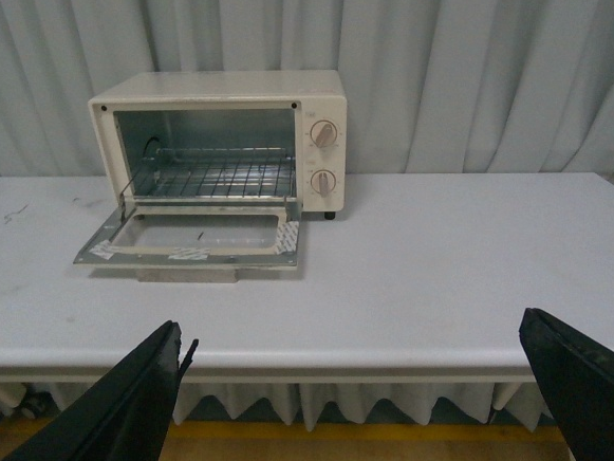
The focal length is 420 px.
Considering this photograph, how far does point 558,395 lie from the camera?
0.09 m

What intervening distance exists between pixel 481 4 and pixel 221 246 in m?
0.54

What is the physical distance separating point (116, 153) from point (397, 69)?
47.0 centimetres

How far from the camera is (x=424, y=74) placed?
715 millimetres

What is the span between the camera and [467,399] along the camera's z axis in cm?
102.0

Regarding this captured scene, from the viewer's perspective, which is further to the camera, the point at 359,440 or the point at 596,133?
the point at 359,440

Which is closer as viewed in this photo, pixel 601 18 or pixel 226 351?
pixel 226 351

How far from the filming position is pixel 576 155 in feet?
2.58

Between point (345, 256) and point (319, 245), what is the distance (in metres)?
0.05

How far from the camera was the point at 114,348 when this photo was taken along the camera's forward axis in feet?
1.44

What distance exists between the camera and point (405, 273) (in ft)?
1.83

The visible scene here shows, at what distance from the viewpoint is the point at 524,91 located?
28.44 inches

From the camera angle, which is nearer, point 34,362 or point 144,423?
point 144,423

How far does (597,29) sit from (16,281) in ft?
3.11

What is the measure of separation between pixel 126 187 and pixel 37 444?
1.986 ft

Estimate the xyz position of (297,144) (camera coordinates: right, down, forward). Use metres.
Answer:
(-0.014, -0.121, 0.589)

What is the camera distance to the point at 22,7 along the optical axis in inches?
26.03

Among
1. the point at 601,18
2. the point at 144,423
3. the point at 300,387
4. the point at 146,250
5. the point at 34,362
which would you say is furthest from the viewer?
the point at 300,387

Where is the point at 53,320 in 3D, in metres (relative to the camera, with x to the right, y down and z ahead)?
(-0.289, 0.103, 0.471)

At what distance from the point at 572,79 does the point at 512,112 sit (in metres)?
0.10

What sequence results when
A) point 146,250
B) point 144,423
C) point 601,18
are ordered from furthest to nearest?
point 601,18, point 146,250, point 144,423

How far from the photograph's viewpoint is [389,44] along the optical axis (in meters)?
0.69

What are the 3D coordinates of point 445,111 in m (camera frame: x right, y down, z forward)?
(0.241, -0.207, 0.735)
